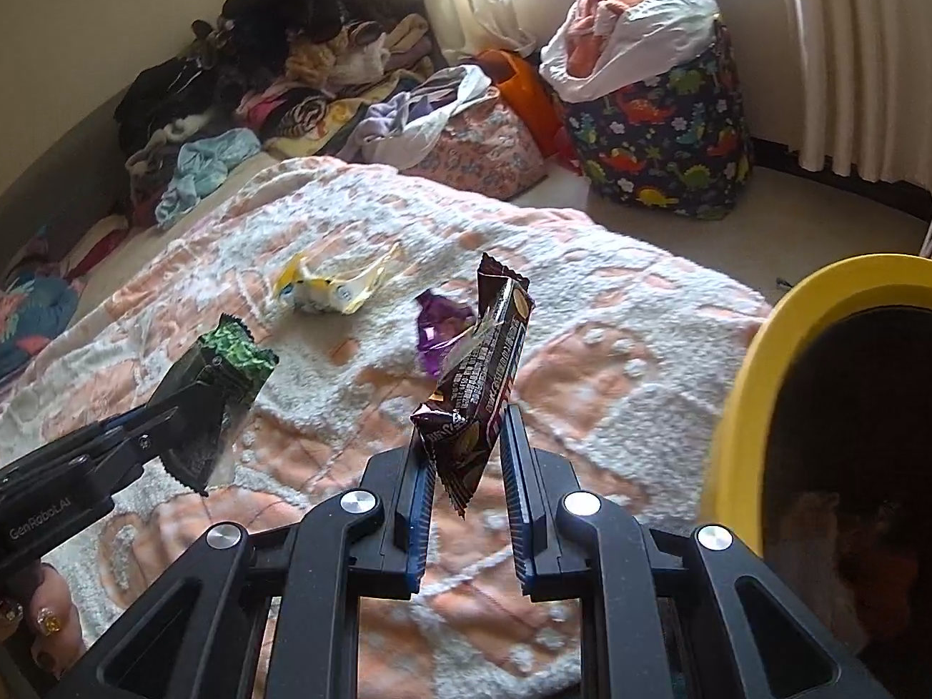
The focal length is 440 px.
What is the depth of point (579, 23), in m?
0.90
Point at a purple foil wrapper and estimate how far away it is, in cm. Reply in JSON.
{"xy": [442, 320], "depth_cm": 23.6}
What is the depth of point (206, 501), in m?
0.22
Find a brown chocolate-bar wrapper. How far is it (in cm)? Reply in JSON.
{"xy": [457, 420], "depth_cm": 9.9}
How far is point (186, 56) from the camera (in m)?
1.42
